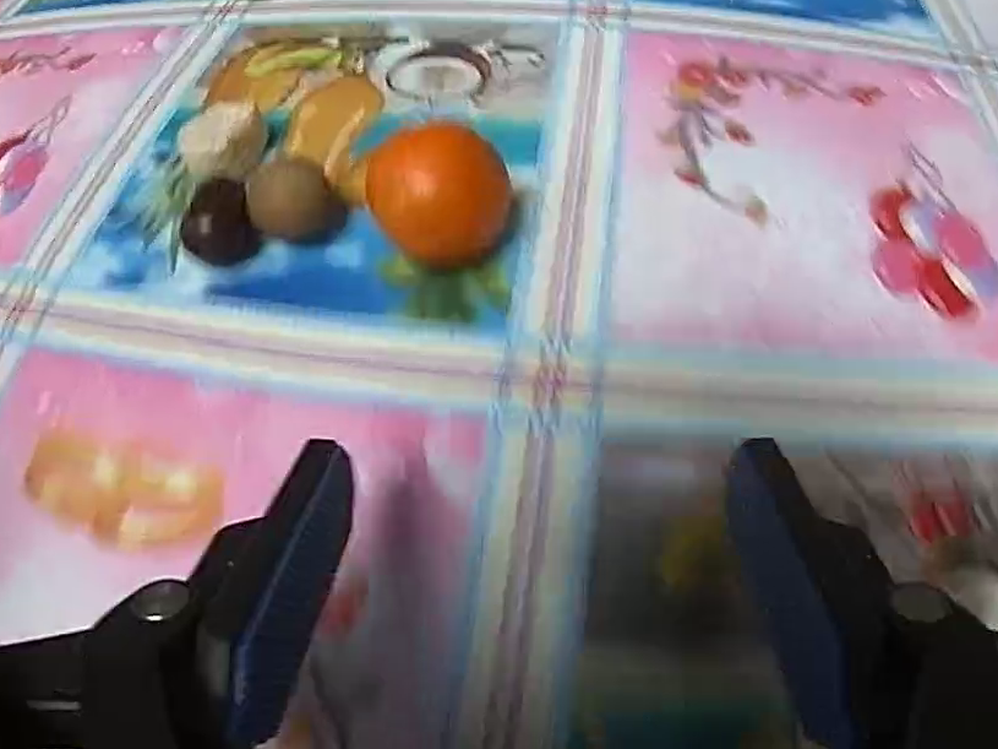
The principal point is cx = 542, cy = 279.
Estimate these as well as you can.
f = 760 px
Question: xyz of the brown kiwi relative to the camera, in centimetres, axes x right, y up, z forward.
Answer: (-5.5, 1.6, 16.5)

